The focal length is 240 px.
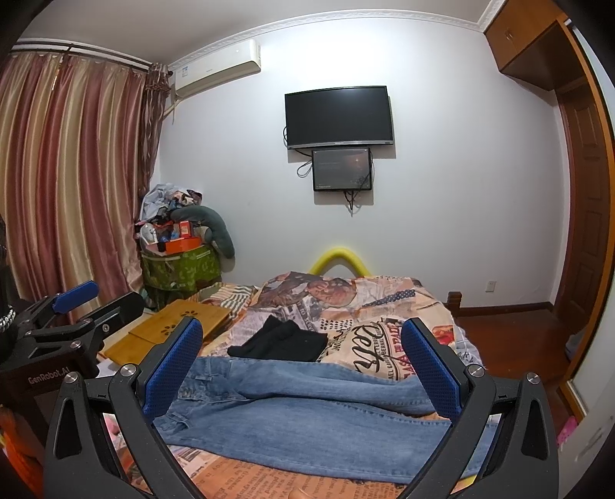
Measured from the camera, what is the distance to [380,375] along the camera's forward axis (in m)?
0.49

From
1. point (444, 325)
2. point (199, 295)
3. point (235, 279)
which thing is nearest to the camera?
point (444, 325)

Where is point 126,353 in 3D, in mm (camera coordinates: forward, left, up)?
(641, 636, -362)

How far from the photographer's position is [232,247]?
187.4 centimetres

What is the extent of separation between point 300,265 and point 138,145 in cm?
184.3

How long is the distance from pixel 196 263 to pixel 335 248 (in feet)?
3.43

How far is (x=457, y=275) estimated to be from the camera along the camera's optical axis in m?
1.52

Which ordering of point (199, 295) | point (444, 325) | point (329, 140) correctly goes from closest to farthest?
point (444, 325) → point (199, 295) → point (329, 140)

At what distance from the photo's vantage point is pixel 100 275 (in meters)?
1.27

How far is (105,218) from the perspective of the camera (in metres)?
1.34

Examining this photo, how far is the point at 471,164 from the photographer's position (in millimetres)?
1289

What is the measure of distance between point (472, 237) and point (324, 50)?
5.958 feet

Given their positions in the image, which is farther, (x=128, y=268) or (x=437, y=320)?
(x=128, y=268)

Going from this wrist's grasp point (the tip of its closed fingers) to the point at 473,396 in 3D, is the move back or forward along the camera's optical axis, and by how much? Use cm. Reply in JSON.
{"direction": "back", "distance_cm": 7.7}

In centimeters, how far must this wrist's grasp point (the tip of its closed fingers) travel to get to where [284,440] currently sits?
30.9

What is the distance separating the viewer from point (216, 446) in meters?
0.27

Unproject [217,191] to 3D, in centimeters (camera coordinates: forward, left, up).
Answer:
(187.0, 69.7, 53.3)

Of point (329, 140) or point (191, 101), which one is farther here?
point (191, 101)

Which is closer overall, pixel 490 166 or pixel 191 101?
pixel 490 166

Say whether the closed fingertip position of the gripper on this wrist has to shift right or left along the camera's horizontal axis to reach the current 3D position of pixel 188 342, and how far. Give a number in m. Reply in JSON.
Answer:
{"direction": "left", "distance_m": 0.053}

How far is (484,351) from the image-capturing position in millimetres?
1114

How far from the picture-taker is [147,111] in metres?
1.56

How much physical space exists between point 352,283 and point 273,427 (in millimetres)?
725

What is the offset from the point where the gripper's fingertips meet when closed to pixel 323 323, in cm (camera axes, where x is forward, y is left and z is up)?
(71.4, -8.1, -21.7)

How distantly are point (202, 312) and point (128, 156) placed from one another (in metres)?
1.66

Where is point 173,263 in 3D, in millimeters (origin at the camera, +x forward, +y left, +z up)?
(1588, 947, -63)

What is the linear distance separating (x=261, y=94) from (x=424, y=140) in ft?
4.20
